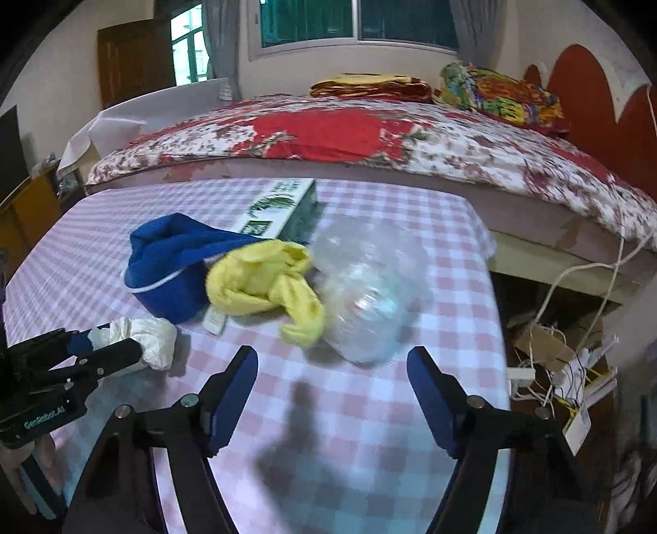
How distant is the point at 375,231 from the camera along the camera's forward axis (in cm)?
16.3

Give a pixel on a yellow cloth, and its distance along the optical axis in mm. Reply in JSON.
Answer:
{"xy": [267, 284], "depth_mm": 163}

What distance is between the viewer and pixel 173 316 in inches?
7.19

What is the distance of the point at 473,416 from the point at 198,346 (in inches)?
7.33

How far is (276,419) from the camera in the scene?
135 millimetres

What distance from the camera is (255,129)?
41.0cm

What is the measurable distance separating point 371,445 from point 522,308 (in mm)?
781

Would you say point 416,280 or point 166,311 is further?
point 166,311

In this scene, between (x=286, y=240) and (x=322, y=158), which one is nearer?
(x=286, y=240)

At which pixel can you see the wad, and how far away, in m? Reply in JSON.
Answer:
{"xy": [152, 337], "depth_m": 0.145}

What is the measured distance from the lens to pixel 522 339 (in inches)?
21.74

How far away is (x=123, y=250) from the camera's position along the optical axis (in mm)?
286

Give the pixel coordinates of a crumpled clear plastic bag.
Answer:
(366, 296)

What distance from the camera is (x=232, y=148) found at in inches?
16.01

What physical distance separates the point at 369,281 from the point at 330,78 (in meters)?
1.14

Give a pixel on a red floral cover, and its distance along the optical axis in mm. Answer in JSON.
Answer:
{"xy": [370, 136], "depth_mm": 354}

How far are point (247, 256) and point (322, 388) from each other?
0.10 metres

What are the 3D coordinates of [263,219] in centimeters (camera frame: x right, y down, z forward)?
(-6.4, -5.9, 22.6)

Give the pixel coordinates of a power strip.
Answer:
(573, 385)

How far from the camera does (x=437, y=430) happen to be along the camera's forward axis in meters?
0.07

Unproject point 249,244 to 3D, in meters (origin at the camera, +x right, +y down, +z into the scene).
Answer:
(-0.057, -0.027, 0.169)

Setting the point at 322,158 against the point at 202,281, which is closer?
the point at 202,281
